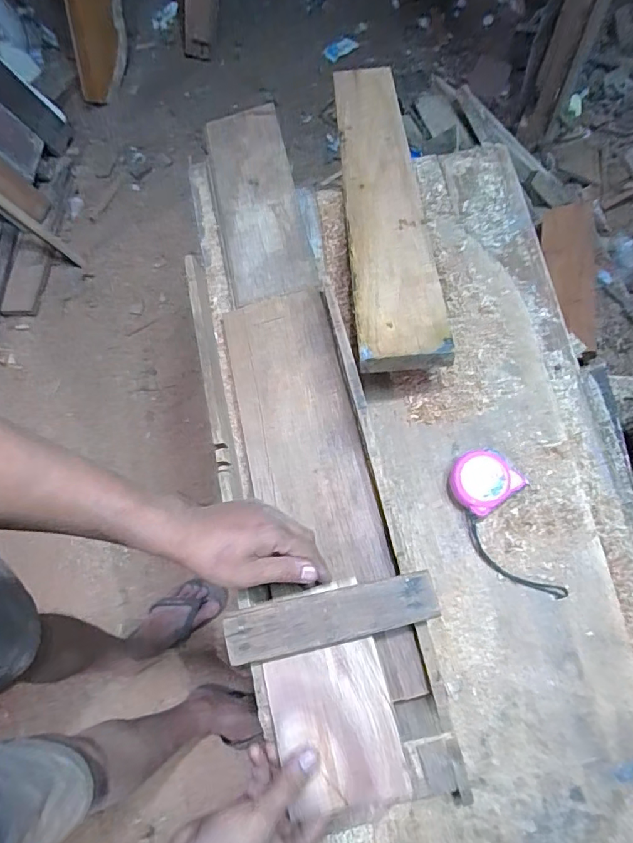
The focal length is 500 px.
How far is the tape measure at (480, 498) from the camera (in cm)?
54.1
